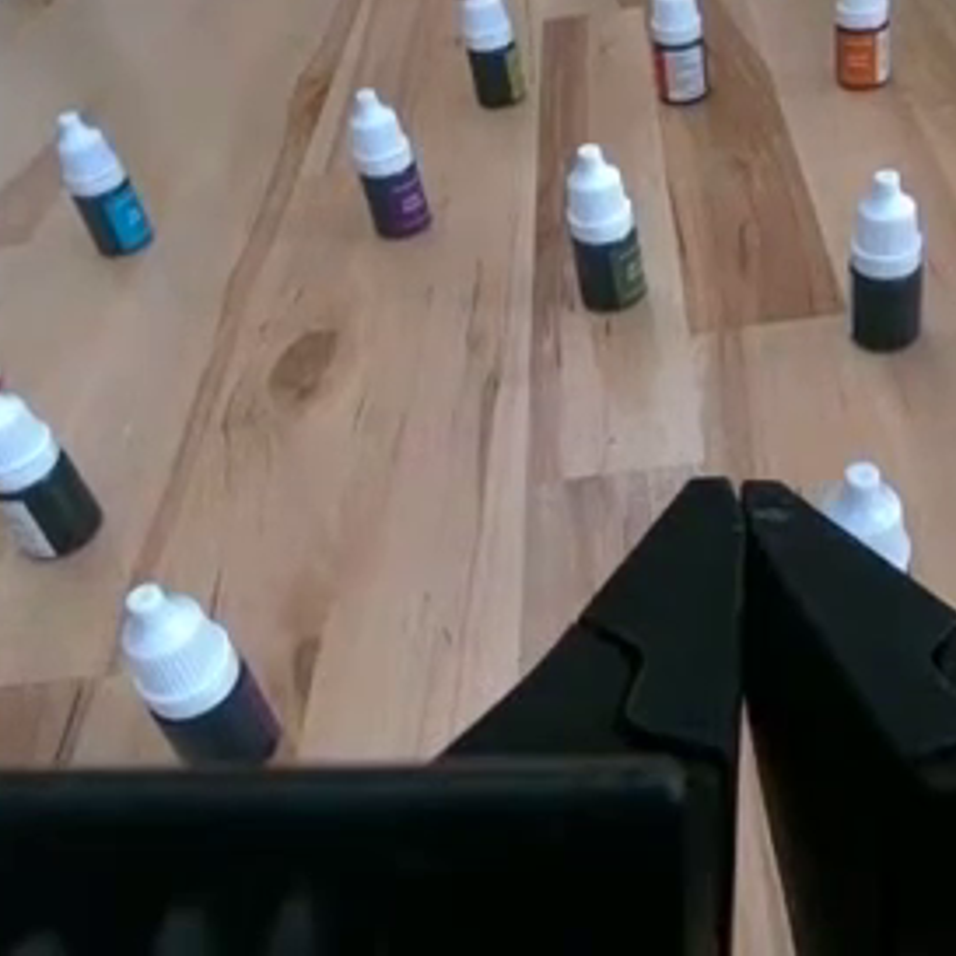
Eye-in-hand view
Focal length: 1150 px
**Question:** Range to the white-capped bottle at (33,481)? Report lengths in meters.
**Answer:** 0.263

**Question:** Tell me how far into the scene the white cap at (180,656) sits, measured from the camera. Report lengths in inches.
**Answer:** 7.9

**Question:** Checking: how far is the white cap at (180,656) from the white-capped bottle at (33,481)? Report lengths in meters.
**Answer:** 0.088

